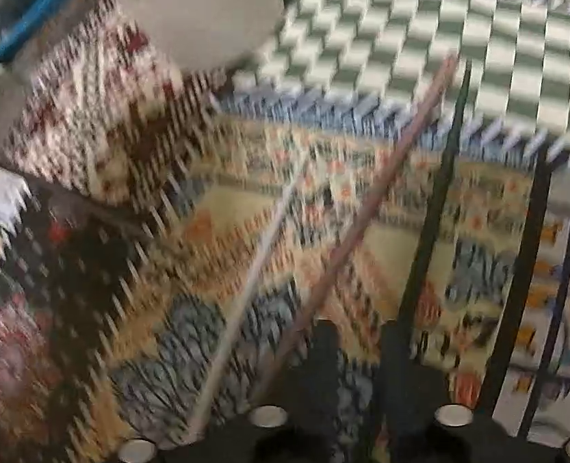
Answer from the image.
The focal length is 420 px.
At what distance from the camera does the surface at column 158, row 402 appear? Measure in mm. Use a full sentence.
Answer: Relative to the camera, the surface at column 158, row 402 sits at a depth of 179 millimetres.
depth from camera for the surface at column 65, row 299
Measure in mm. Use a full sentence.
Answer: The estimated depth of the surface at column 65, row 299 from the camera is 223 millimetres.
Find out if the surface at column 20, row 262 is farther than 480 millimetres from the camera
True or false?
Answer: false
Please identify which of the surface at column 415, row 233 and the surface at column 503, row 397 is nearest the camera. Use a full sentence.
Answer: In this photo, of the surface at column 415, row 233 and the surface at column 503, row 397, the one closer to the camera is the surface at column 503, row 397.
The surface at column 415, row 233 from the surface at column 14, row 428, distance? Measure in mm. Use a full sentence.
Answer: The straight-line distance between the surface at column 415, row 233 and the surface at column 14, row 428 is 266 millimetres.
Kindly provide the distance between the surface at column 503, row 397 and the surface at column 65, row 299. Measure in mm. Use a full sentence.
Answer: The real-world distance between the surface at column 503, row 397 and the surface at column 65, row 299 is approximately 229 millimetres.
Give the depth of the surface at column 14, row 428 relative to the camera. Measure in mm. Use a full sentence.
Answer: The photo places the surface at column 14, row 428 at a depth of 209 millimetres.
